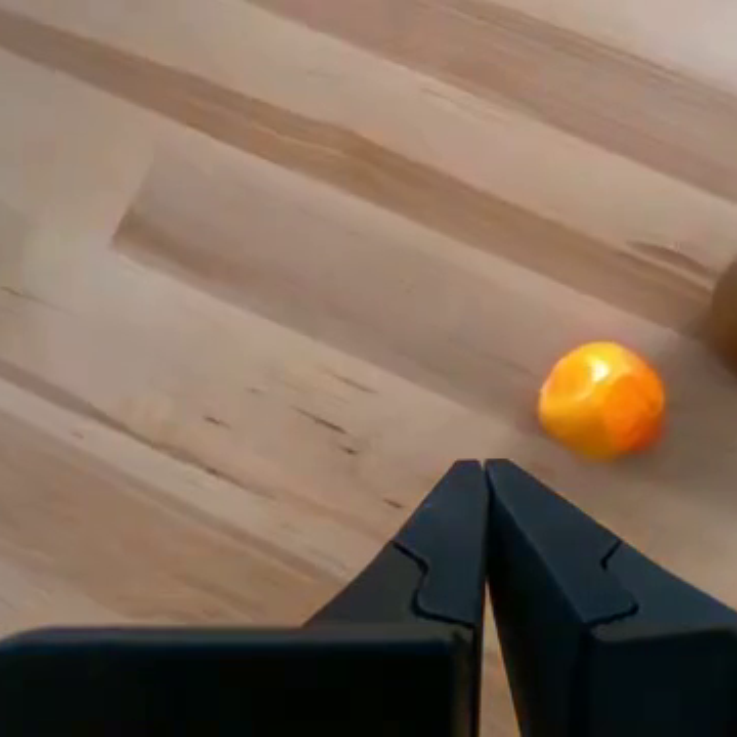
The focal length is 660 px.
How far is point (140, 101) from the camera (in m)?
0.20
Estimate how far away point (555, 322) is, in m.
0.19
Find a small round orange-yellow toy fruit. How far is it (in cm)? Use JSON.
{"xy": [604, 392], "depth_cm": 16.4}
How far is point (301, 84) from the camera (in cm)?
20.1
